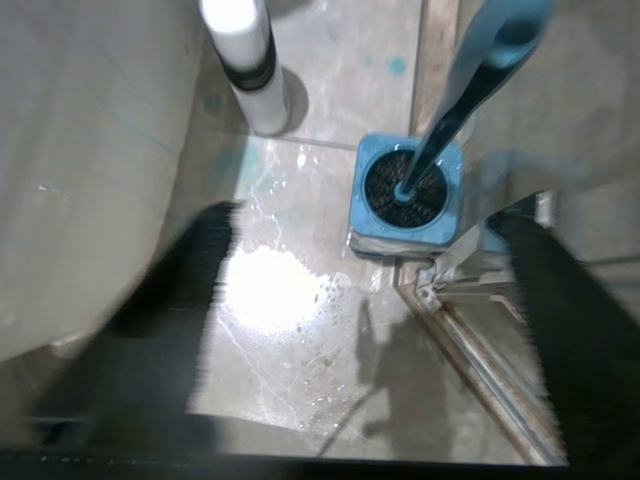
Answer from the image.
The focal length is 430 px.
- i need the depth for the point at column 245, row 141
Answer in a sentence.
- The distance from the camera to the point at column 245, row 141 is 59.3 centimetres.
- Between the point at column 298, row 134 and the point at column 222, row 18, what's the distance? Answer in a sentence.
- In the real scene, the point at column 298, row 134 and the point at column 222, row 18 are separated by 23.2 centimetres, point to point.
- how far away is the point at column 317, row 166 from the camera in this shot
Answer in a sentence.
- From the lens, the point at column 317, row 166 is about 59.0 centimetres away.
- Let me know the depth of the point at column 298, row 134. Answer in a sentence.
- The picture puts the point at column 298, row 134 at a depth of 59.5 centimetres.
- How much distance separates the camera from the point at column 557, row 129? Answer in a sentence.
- Along the camera's viewing axis, the point at column 557, row 129 is 57.6 centimetres out.
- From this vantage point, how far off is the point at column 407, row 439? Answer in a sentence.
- The point at column 407, row 439 is at a depth of 53.5 centimetres.
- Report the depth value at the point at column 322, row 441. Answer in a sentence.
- The camera is separated from the point at column 322, row 441 by 53.8 centimetres.
